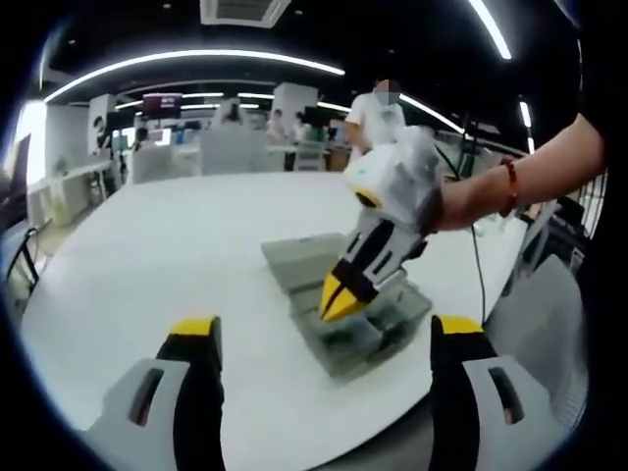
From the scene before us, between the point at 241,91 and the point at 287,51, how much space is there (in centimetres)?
181.4

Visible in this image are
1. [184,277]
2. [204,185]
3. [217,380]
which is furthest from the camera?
[204,185]

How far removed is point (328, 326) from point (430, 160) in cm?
18.9

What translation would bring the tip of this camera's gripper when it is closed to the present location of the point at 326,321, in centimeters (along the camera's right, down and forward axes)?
(0.6, 5.0, 8.7)

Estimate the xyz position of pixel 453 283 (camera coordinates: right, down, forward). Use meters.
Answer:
(0.274, 0.114, 0.364)

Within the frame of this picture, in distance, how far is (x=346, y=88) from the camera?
429.4 cm

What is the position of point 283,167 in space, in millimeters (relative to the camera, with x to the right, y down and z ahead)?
(-602, -924, 3019)

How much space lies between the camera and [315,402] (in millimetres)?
156

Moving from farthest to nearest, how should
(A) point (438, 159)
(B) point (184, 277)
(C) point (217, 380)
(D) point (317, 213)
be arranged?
(D) point (317, 213), (B) point (184, 277), (A) point (438, 159), (C) point (217, 380)

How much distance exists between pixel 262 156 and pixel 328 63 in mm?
3538

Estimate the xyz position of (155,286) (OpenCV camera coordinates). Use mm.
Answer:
(-280, 96, 255)

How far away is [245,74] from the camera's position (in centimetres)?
362.4

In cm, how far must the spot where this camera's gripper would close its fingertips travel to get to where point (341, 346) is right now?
9.5

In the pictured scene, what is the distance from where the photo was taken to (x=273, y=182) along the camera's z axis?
96.4cm

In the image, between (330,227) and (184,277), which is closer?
(184,277)

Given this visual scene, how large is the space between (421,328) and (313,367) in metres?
0.169

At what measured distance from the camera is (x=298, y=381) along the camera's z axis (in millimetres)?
178

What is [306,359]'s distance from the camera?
0.206 meters

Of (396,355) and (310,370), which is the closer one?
(310,370)

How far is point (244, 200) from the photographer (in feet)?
2.213

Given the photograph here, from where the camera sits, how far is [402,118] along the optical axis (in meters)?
1.431

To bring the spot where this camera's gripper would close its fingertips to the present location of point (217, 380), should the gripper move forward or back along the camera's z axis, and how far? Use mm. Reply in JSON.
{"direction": "back", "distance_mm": 60}

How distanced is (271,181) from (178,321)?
845 millimetres

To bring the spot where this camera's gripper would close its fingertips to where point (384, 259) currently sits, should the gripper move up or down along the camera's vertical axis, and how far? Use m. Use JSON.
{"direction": "up", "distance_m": 0.021}

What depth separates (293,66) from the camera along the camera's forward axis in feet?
11.628

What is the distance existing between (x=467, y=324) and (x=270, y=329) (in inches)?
9.00

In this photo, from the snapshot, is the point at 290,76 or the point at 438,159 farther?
the point at 290,76
